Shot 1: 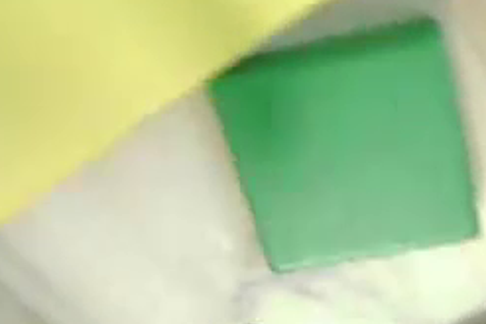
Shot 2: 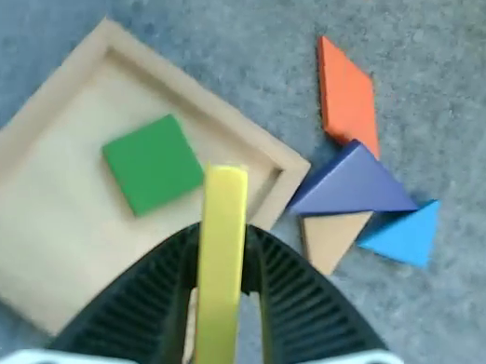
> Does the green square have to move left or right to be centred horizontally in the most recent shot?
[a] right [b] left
a
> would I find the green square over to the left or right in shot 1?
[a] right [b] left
a
